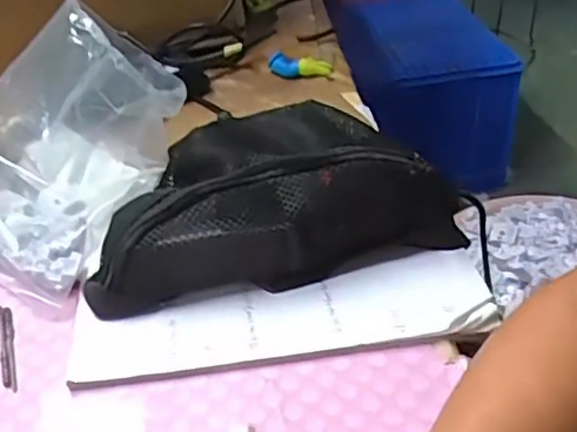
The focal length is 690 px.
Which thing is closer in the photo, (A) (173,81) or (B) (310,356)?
(B) (310,356)

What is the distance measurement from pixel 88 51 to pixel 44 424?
0.318m

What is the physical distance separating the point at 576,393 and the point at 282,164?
0.815 ft

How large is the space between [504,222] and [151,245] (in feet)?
2.158

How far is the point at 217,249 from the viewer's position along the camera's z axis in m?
0.496

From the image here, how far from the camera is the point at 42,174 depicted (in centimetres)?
60.3

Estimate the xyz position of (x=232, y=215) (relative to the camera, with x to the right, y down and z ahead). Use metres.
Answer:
(-0.040, 0.000, 0.491)

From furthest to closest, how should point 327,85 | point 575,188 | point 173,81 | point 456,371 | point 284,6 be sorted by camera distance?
point 575,188 > point 284,6 > point 327,85 > point 173,81 > point 456,371

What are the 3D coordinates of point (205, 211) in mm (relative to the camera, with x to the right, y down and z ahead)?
(-59, -3, 490)

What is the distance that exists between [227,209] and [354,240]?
0.097 metres

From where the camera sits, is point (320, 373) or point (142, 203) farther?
point (142, 203)

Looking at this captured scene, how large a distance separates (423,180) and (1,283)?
0.338 metres

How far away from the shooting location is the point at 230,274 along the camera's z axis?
0.507 meters

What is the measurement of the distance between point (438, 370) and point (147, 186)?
273 millimetres

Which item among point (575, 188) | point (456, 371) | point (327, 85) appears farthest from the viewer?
point (575, 188)

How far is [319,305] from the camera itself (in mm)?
501

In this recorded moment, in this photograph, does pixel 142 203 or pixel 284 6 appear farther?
pixel 284 6

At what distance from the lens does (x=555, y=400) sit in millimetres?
338

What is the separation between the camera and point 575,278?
0.363 m

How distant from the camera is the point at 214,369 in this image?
46.4cm

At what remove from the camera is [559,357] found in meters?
0.346

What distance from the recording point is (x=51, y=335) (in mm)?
503

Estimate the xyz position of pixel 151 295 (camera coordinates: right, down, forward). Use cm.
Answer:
(-10.1, 5.8, 50.7)
